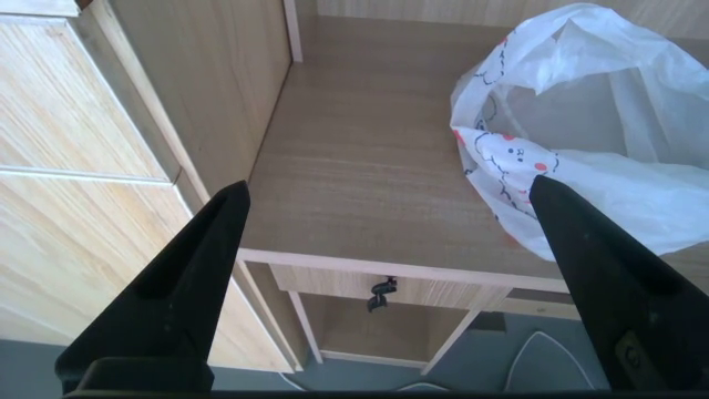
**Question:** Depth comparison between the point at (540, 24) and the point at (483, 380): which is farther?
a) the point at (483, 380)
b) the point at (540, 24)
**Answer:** a

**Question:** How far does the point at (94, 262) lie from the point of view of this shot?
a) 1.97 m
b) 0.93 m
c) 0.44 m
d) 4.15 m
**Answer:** c

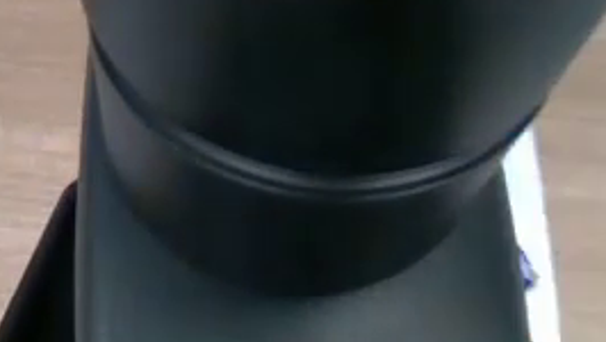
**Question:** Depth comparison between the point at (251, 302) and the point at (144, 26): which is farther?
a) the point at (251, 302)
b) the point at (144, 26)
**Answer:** a

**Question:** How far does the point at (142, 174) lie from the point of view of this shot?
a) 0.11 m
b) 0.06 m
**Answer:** b

